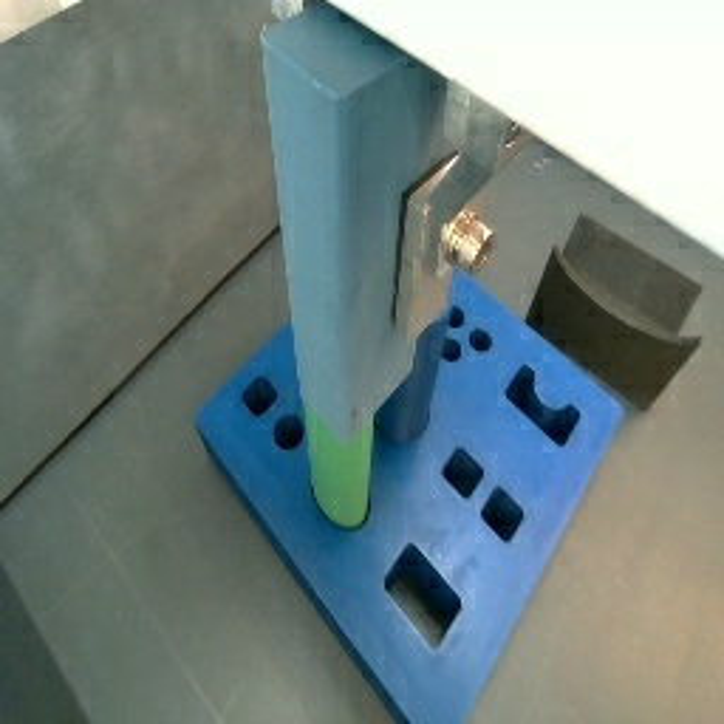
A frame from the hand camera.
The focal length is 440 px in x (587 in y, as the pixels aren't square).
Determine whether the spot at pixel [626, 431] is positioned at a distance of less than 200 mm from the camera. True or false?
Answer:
False.
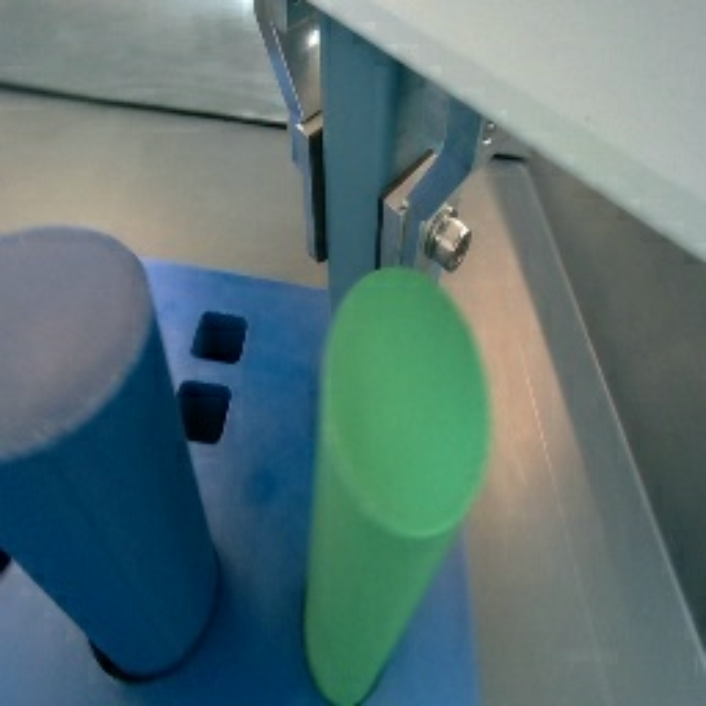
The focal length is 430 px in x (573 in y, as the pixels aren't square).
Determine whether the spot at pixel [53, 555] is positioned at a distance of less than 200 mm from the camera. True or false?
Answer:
True.
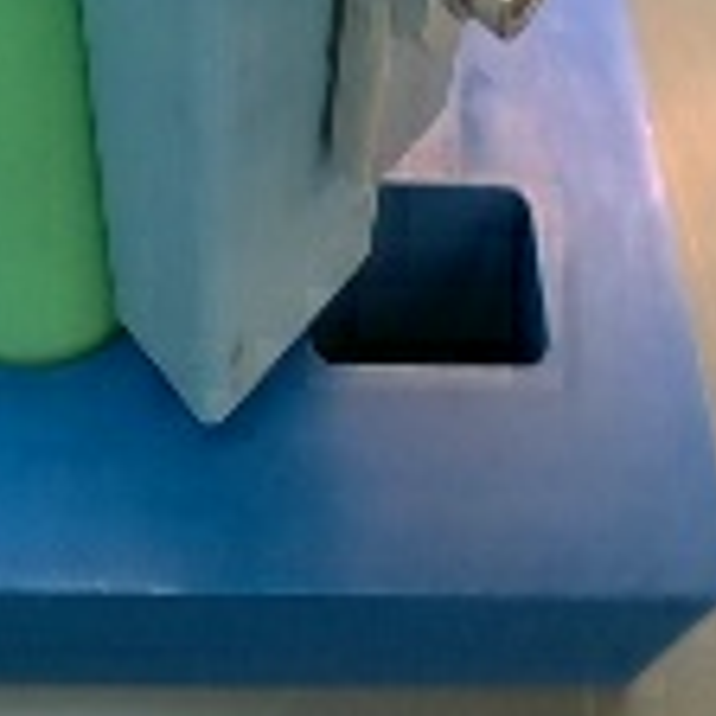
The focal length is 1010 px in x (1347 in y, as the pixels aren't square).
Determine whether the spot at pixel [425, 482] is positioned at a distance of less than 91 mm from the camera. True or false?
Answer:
False.
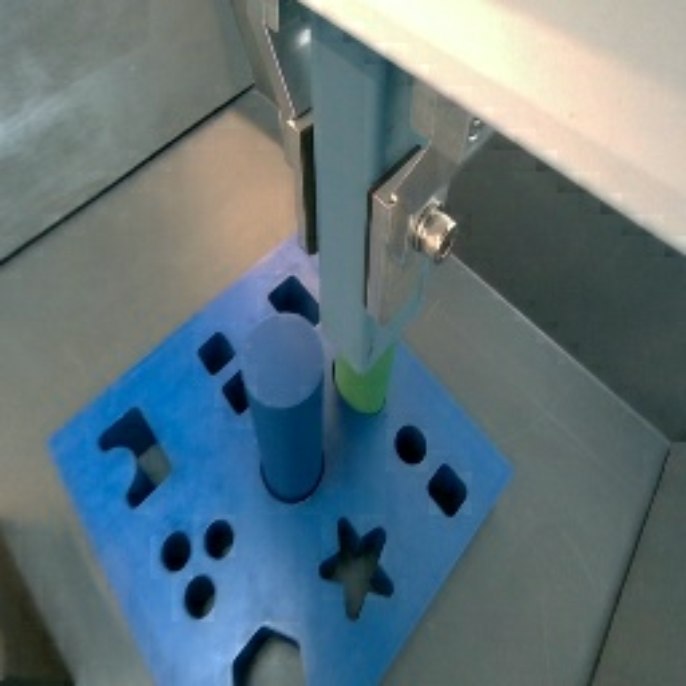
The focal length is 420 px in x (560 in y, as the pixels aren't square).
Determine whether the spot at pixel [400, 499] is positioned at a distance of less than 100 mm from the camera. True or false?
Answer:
False.
